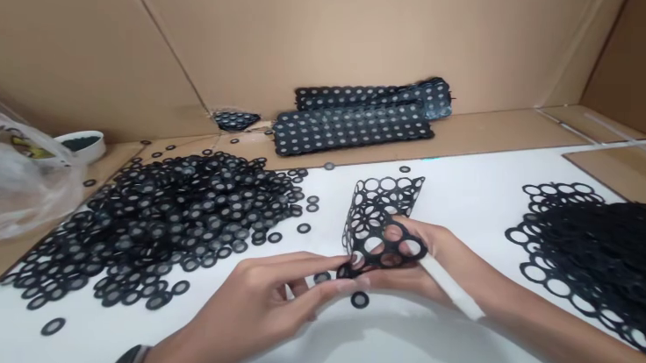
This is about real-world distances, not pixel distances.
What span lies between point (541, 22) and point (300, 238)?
617 mm

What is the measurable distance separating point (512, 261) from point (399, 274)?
0.518 ft

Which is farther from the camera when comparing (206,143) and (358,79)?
(206,143)

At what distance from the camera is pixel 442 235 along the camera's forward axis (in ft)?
0.89

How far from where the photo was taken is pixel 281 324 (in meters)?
0.25

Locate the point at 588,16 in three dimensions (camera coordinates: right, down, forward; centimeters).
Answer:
(45.4, -37.1, 39.1)

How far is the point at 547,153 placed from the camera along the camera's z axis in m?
0.46

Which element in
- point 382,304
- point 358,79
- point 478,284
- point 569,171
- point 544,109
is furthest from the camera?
point 544,109

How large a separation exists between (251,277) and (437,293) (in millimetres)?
153

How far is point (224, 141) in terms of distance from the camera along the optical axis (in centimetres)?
60.5

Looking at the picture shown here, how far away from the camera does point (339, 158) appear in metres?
0.51

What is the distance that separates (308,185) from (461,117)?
393 mm

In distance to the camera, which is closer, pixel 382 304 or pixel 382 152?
pixel 382 304

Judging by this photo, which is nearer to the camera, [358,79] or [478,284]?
[478,284]

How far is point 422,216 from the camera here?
39.8 centimetres

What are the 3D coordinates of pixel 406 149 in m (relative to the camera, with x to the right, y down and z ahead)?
(0.159, -0.081, 0.511)

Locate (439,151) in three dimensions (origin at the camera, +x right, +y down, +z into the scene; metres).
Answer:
(0.215, -0.072, 0.495)

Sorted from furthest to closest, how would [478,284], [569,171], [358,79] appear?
[358,79]
[569,171]
[478,284]

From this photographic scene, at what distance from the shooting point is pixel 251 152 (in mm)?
559

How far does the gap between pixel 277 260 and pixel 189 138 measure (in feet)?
1.56

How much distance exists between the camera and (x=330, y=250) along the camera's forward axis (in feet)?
1.23

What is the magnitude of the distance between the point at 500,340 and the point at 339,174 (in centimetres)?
32.1

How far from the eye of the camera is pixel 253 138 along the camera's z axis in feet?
1.99
